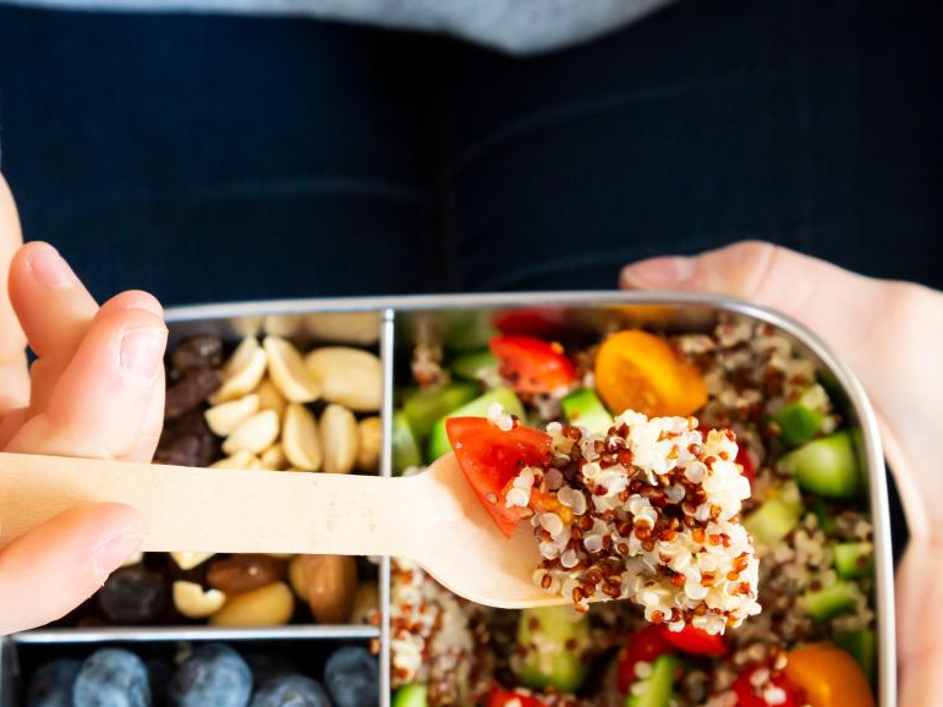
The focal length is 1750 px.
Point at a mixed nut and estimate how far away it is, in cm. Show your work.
Location: (269, 437)
Opposite edges: (210, 621), (299, 349)
Apparent size = √((299 − 210)² + (621 − 349)²) = 286 px
True size ≈ 6.3 cm
Depth = focal length × true size ÷ apparent size = 1750 × 6.3 ÷ 286 = 38.5 cm
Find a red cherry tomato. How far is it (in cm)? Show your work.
Location: (497, 462)
Opposite edges: (477, 415), (521, 520)
Apparent size = √((521 − 477)² + (520 − 415)²) = 114 px
True size ≈ 2.1 cm
Depth = focal length × true size ÷ apparent size = 1750 × 2.1 ÷ 114 = 32.2 cm
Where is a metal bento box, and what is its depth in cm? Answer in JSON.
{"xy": [377, 612], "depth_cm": 38.1}
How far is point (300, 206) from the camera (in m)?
0.438
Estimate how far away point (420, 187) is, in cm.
45.6
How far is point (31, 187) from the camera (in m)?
0.428
